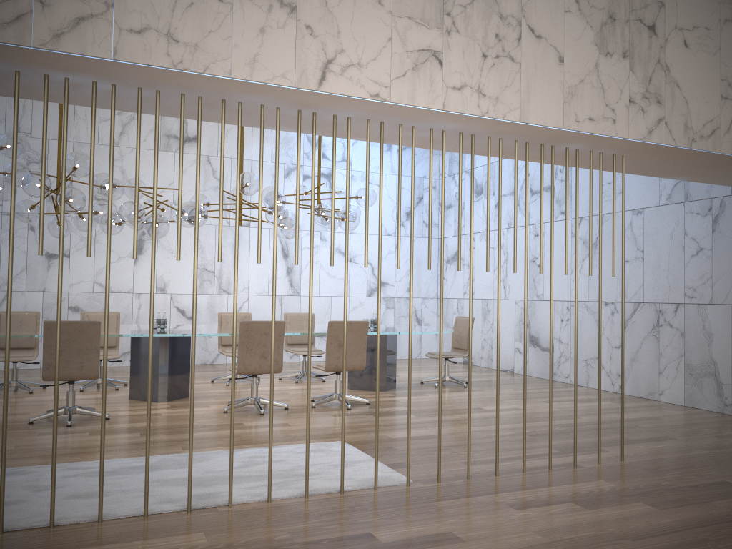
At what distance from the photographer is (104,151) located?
1074cm

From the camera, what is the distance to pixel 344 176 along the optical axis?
1248 centimetres

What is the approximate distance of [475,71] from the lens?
4.24m

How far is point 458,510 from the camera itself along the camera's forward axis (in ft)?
12.5

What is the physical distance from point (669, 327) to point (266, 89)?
249 inches

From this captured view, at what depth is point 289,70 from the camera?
3.72 meters

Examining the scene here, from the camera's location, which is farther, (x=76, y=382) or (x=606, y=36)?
(x=76, y=382)

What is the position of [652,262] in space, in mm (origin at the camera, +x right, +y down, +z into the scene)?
(3723, -153, 8244)

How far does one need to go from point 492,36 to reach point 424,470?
3.11 m

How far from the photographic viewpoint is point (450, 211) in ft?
42.3

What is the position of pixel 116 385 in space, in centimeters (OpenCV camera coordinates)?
(-324, 144, 822)

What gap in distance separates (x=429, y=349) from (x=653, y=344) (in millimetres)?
5556

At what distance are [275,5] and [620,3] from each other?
2.72 meters

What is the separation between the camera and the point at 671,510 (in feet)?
12.8

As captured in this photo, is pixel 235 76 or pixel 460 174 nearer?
pixel 235 76

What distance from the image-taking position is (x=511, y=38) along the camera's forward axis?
437 centimetres

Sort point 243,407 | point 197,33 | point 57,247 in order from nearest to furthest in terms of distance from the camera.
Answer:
point 197,33
point 243,407
point 57,247

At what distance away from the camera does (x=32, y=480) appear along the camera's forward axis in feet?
13.7

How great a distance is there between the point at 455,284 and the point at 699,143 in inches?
303

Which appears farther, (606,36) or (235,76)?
(606,36)

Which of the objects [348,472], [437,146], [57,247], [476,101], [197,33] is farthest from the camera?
[57,247]

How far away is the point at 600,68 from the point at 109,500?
446 cm

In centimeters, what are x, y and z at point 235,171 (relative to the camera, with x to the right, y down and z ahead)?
(-239, -188, 1162)
